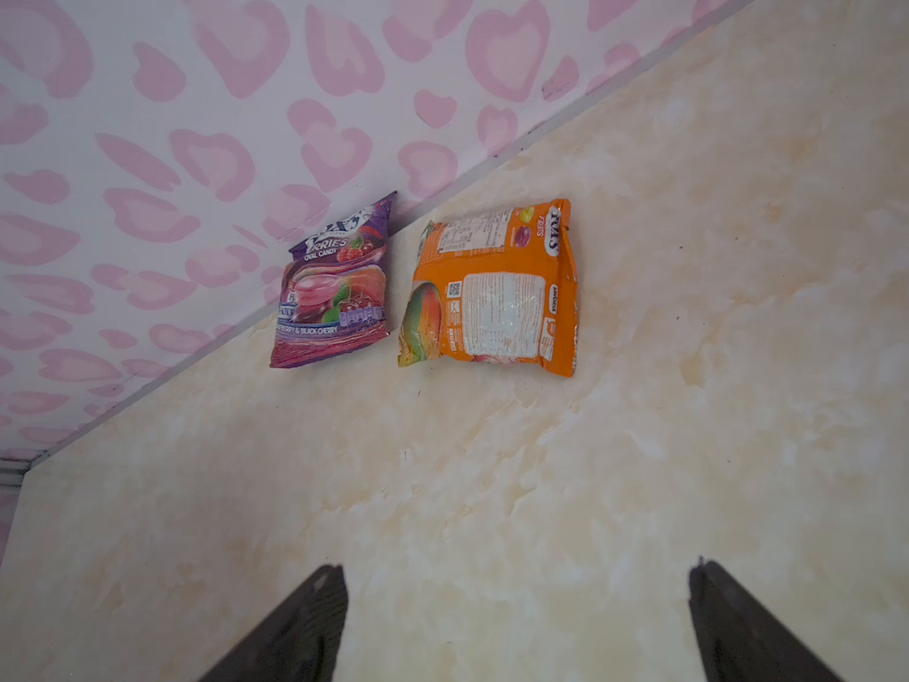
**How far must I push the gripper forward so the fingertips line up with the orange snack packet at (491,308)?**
21.3 centimetres

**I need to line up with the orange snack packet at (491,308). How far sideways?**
1.8 centimetres left

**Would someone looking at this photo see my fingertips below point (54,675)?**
no

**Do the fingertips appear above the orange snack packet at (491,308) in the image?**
no

